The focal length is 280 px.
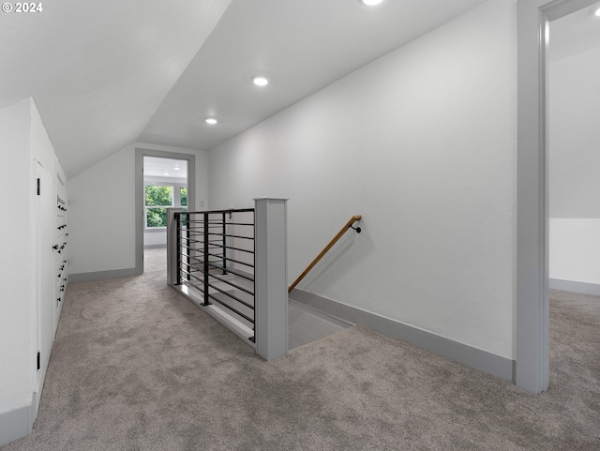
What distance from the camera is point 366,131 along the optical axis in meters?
2.51

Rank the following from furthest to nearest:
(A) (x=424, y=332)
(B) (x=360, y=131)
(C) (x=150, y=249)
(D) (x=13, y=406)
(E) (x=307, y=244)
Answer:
(C) (x=150, y=249)
(E) (x=307, y=244)
(B) (x=360, y=131)
(A) (x=424, y=332)
(D) (x=13, y=406)

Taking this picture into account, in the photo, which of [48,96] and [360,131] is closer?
[48,96]

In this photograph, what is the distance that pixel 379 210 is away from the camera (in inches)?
95.3

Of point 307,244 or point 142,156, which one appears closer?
point 307,244

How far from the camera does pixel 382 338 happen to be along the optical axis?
2.28m

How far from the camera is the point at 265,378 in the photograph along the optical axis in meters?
1.68

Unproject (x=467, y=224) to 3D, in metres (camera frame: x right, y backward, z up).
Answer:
(1.09, -1.86, 0.01)

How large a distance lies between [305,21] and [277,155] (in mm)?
1871

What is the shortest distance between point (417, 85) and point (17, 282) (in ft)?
8.66

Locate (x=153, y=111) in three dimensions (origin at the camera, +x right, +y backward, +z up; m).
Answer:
(-1.57, -3.05, 1.22)

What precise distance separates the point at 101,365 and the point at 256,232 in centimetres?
130

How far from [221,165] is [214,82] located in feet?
7.74

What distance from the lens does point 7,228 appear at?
124 cm

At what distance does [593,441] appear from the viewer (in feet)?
3.96

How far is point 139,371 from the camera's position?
1.75 metres

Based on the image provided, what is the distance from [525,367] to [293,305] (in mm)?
2140

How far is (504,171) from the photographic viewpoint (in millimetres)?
1683

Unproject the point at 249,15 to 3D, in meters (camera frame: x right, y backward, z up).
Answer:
(-0.32, -1.84, 1.36)

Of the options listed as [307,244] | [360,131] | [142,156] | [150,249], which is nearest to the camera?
[360,131]

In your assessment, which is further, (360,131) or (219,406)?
(360,131)

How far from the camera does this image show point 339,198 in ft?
9.21

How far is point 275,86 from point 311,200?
122cm
